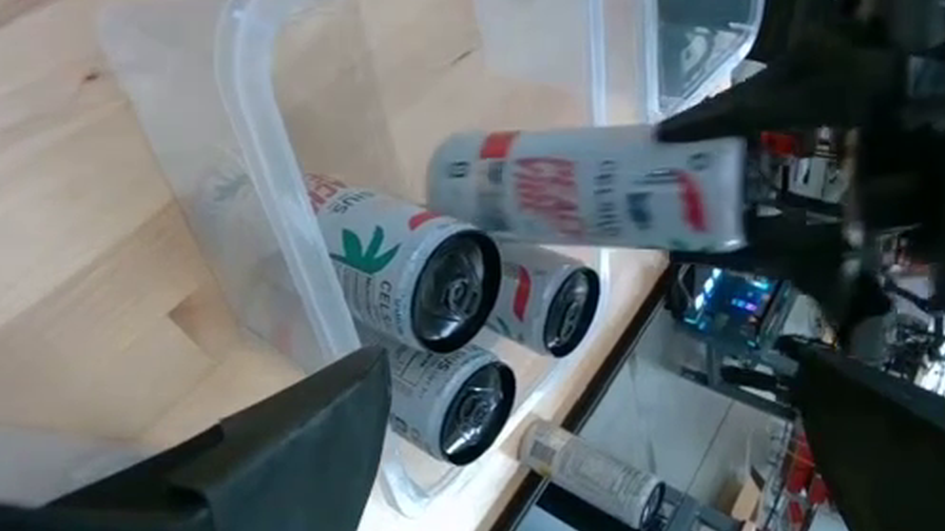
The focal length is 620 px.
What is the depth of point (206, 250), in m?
0.325
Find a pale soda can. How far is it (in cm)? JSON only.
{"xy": [592, 185], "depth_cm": 27.6}
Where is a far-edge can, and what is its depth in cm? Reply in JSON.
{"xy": [415, 259], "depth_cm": 23.1}
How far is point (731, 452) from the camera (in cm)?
476.0
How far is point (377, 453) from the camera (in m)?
0.098
